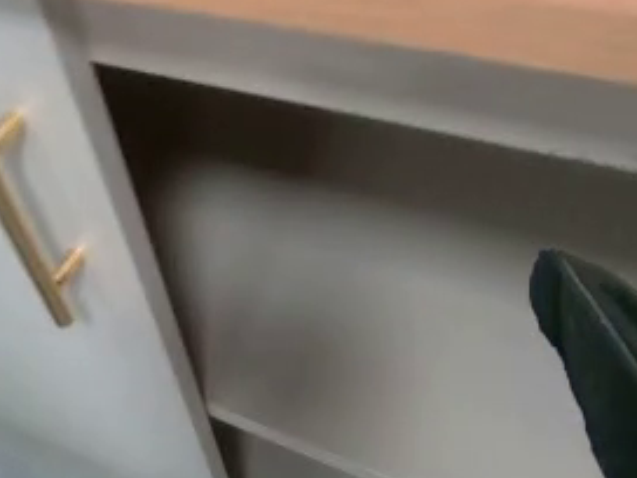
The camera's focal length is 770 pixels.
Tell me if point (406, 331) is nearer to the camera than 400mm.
no
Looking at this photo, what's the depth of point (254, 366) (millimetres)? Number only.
536
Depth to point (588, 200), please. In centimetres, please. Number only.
62.7
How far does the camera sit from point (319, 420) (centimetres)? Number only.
50.7
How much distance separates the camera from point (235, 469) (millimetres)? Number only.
755
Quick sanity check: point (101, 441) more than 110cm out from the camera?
no
